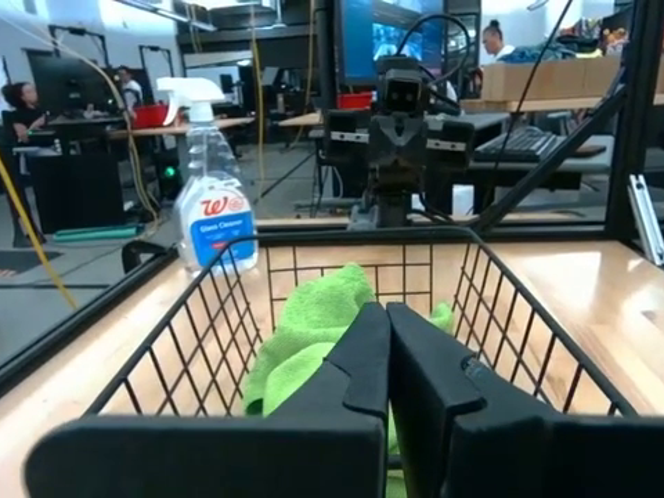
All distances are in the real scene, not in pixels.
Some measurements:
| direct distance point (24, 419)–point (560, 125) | 98.1 inches |
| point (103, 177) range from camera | 157.6 inches |
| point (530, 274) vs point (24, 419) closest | point (24, 419) |
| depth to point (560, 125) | 89.2 inches |
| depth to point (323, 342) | 12.6 inches |
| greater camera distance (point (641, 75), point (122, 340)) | point (641, 75) |
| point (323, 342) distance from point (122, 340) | 12.3 inches |
